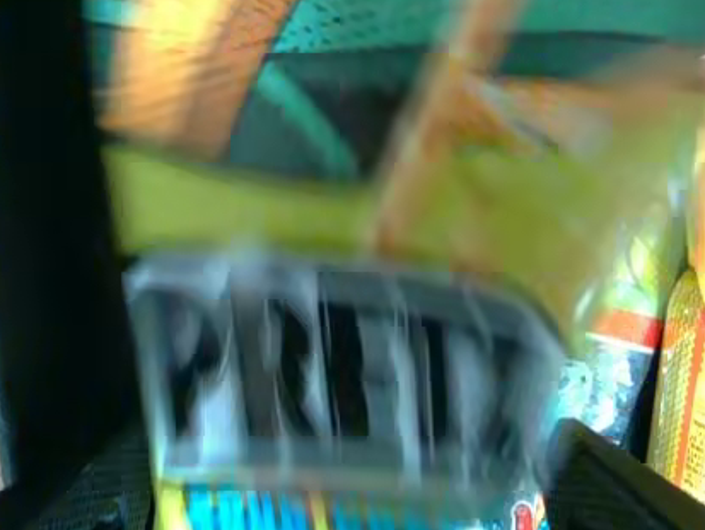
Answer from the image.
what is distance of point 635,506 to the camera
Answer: 0.070 m.
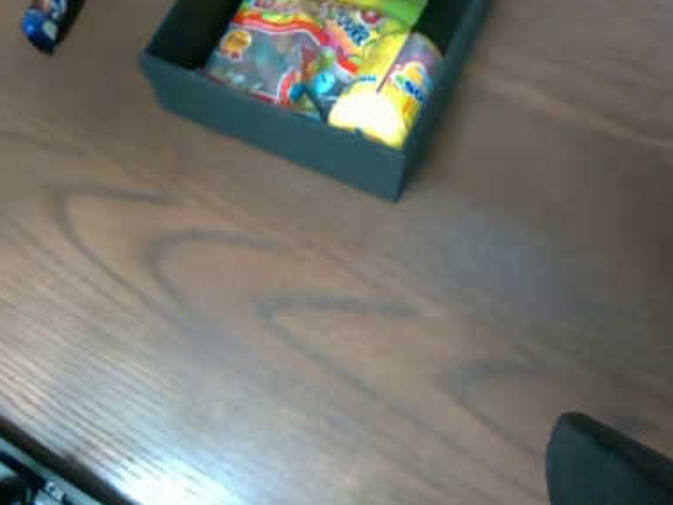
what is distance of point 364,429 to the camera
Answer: 0.386 m.
